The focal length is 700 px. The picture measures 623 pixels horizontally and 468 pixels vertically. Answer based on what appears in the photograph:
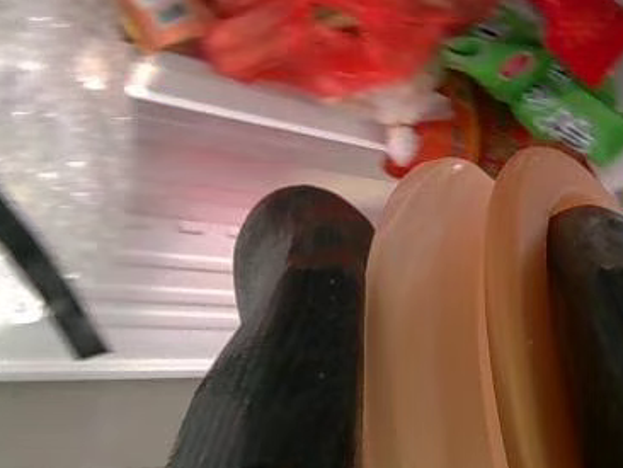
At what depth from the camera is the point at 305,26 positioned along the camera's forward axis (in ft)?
1.40

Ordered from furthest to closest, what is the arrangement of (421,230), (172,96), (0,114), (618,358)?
(172,96), (0,114), (421,230), (618,358)

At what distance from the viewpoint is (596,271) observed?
2.70 inches

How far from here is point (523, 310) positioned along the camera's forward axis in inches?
2.80

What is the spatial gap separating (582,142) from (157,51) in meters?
0.30

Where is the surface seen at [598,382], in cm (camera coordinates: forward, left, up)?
(6.0, -2.6, -1.3)

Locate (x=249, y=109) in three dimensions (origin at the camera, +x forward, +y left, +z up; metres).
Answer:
(0.462, 0.040, 0.082)

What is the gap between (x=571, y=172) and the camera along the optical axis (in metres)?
0.10

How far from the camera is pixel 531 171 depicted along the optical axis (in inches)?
3.71

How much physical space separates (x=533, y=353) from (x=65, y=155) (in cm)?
22.2

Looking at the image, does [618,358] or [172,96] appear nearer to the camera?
[618,358]

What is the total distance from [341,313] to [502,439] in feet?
0.07

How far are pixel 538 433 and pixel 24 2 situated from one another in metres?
0.22

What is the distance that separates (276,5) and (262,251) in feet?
1.18

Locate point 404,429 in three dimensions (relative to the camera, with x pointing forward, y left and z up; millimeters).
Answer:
(69, -9, -19)

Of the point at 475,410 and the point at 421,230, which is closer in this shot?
the point at 475,410

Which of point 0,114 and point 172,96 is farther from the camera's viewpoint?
point 172,96

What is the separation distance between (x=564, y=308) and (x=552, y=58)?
42.6 cm

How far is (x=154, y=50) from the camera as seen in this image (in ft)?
1.37

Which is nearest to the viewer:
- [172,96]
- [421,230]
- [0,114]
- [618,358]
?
[618,358]

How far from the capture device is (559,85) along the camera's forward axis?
1.531 ft

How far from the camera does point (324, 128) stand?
1.577 feet

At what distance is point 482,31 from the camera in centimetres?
44.4
